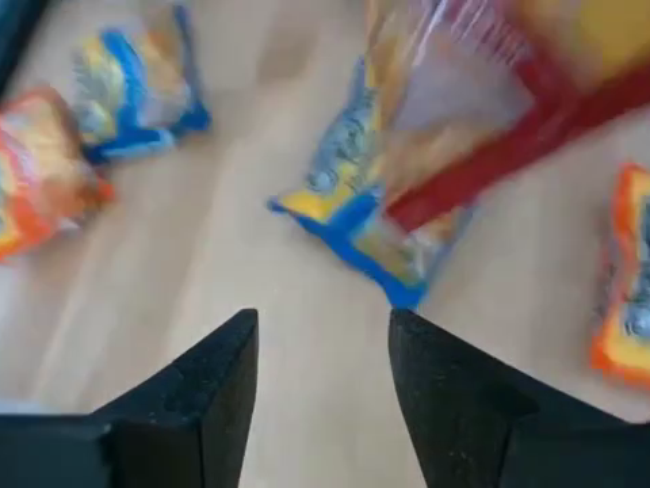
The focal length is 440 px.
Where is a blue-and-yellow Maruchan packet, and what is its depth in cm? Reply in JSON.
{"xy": [333, 205], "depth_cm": 28.6}
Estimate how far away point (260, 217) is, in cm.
33.5
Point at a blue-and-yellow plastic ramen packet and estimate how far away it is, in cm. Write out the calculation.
Position in the image: (140, 107)
Edges: (77, 96), (195, 70)
Span in the image = sqrt((195 - 77)**2 + (96 - 70)**2) = 121 px
Physical span ~ 10.3 cm
Depth = focal length * physical span / span in the image = 440 * 10.3 / 121 = 37.5 cm
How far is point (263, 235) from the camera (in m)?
0.33
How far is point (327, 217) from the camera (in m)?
0.29
